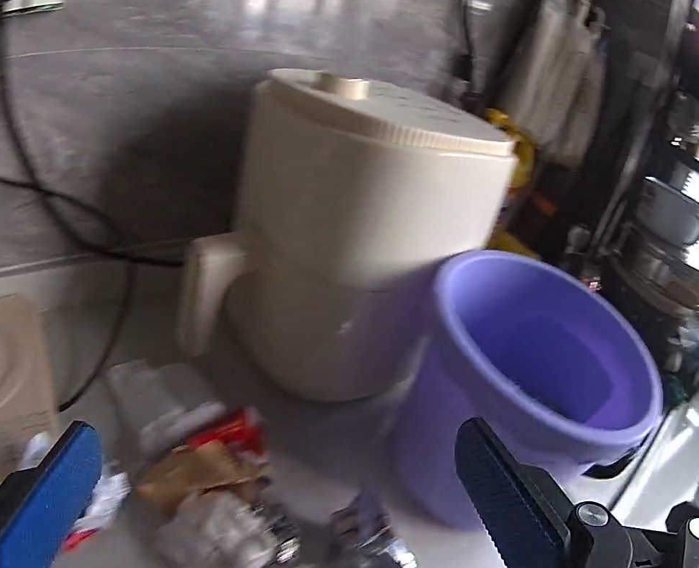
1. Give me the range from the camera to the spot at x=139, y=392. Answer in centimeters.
33.4
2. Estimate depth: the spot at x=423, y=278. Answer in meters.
0.335
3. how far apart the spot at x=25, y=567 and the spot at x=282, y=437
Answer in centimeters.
31.1
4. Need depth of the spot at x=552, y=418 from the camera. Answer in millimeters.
218
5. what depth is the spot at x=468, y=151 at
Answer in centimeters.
29.4
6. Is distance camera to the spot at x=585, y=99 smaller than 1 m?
yes
